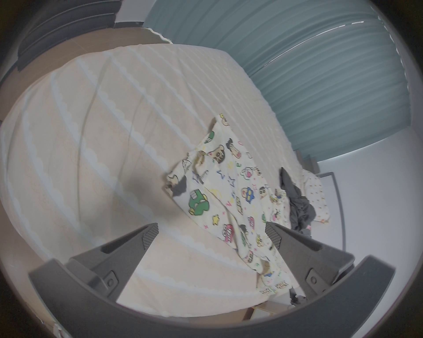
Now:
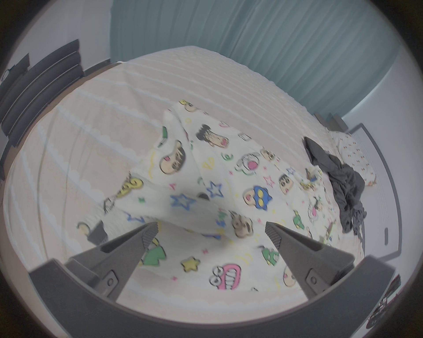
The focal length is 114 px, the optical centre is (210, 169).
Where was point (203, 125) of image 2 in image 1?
[230, 139]
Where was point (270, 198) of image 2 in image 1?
[253, 197]
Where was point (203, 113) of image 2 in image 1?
[230, 129]
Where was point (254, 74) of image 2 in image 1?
[263, 102]
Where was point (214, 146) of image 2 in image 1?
[233, 155]
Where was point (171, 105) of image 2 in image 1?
[212, 113]
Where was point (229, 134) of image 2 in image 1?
[241, 150]
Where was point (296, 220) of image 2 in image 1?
[263, 218]
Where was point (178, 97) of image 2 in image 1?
[216, 107]
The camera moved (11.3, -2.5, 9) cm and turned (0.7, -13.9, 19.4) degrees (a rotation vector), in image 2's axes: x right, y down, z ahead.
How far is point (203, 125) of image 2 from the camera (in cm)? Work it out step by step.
Same point in image 1: (230, 139)
Lens distortion: small
Corrected for the turn = (230, 139) rotated by (-0.7, 13.9, -19.4) degrees = (248, 129)
Parallax in x = 248 − 203 = 45 px
Pixels from centre = 248 − 210 = 38 px
Depth = (focal length × move right − pixels from centre × move ahead) ÷ parallax = (114 × 11.3 − 38 × 9) ÷ 45 = (1288.2 − 342) ÷ 45 = 946.2 ÷ 45 = 21.0 cm
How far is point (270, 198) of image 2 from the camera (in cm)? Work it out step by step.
Same point in image 1: (253, 197)
Lens distortion: too large to triangulate
Estimated depth ≈ 19.1 cm
